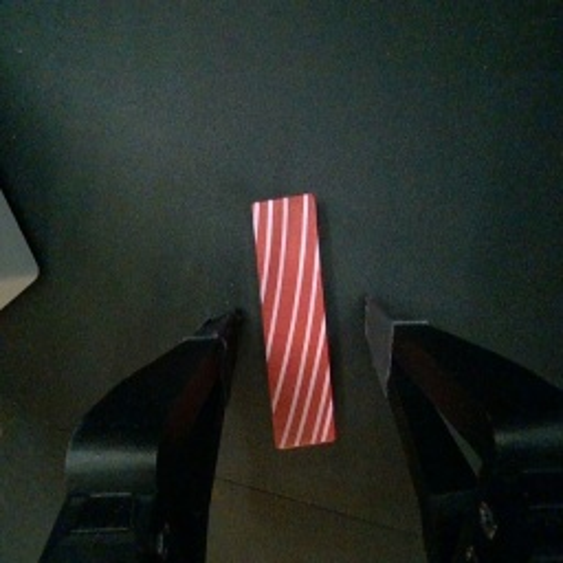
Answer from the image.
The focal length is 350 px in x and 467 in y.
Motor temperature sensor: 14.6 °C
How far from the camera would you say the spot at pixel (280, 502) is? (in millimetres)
164 mm.
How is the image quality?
The image is dim, grainy and slightly soft.
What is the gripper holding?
Nothing; its fingers are open
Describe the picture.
A flat red strip with white curved stripes lies on a dark surface between two black gripper fingers, with the corner of a pale grey object at the left edge.
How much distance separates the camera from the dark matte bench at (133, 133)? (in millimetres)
161 mm.
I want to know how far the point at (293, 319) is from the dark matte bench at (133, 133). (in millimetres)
100 mm.
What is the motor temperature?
14.6 °C
